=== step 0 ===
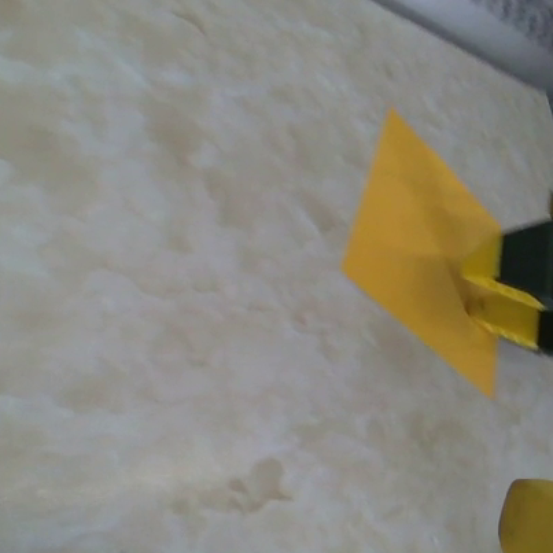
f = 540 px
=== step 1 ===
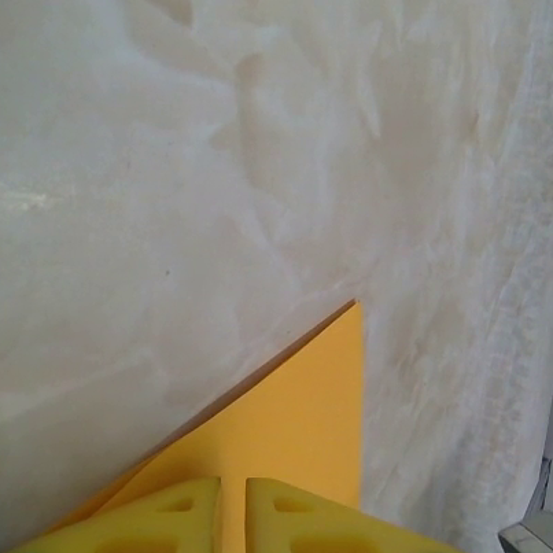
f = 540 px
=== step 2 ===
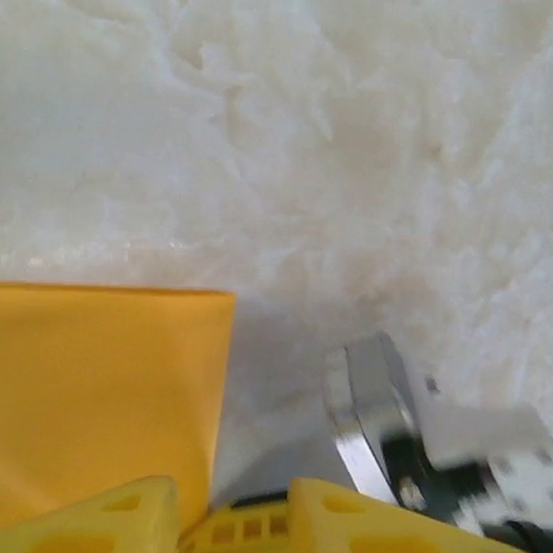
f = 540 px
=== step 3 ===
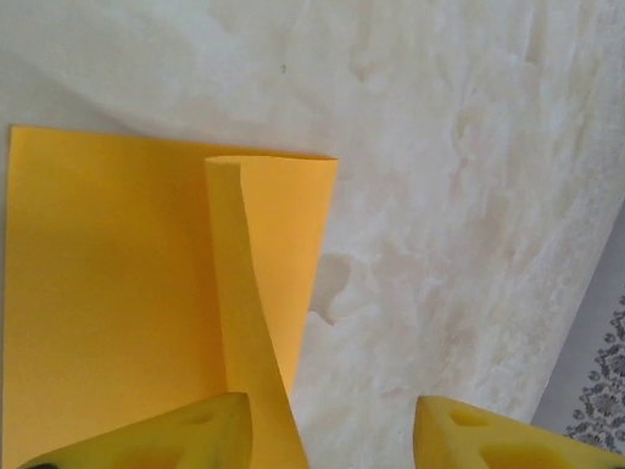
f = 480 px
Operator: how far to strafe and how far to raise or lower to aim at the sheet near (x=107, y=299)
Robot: 5.4 centimetres to the left and 0.9 centimetres up, roughly.
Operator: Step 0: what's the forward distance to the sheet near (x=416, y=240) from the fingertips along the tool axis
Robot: 37.3 centimetres forward.
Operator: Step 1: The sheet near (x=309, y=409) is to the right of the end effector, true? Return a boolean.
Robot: True
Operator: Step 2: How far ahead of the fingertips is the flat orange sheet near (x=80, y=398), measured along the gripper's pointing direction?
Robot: 7.8 centimetres more.
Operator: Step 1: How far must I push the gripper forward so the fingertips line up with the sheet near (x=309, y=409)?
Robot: 3.5 centimetres more.
